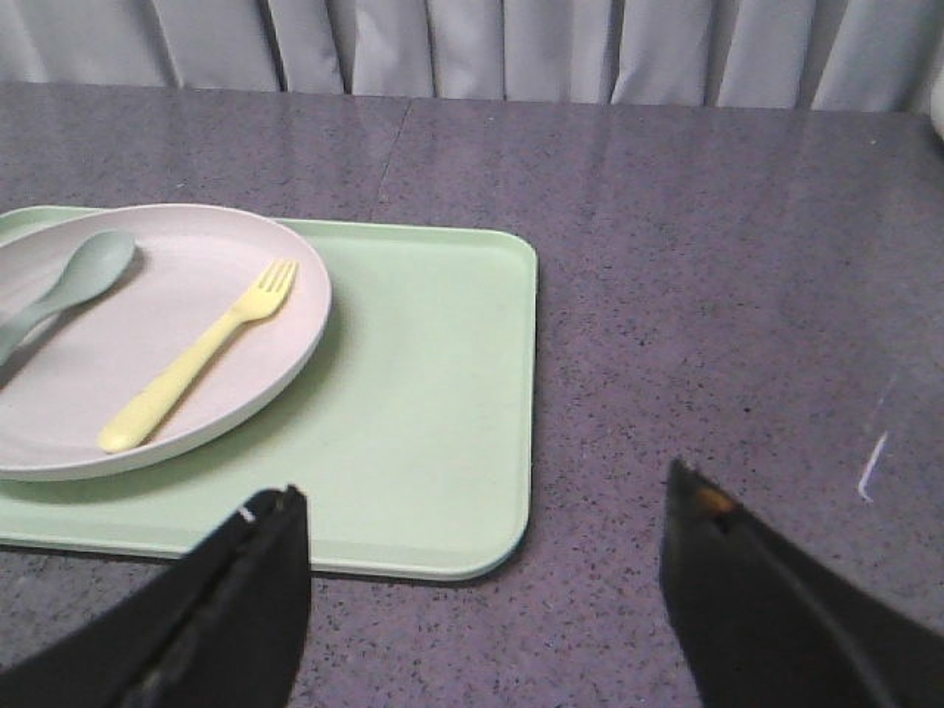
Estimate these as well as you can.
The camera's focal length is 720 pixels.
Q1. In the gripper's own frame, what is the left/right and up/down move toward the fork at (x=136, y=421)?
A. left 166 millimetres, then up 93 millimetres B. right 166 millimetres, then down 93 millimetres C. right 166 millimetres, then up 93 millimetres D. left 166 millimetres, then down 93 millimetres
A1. D

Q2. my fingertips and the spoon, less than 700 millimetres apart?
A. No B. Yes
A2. B

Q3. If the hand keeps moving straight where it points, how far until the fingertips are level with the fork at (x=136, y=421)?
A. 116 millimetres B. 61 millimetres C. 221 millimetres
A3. C

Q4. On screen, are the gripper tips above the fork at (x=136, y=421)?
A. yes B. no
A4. B

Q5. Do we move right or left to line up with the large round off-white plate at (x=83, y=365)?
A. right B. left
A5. B

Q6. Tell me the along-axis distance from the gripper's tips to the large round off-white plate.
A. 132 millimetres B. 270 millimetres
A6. B

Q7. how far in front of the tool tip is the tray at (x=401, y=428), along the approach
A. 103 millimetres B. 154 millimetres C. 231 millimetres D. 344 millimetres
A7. C

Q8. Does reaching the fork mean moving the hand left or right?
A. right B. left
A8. B

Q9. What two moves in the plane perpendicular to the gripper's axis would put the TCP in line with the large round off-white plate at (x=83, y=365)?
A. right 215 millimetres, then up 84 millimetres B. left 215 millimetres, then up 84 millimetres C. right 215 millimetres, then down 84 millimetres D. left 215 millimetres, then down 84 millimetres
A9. D

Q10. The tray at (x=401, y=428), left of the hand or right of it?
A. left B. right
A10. A

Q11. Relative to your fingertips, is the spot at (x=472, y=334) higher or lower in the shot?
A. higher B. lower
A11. A

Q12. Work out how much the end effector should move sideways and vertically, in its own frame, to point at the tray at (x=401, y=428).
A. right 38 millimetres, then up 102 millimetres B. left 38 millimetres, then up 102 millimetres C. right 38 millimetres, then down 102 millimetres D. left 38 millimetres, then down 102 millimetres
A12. D

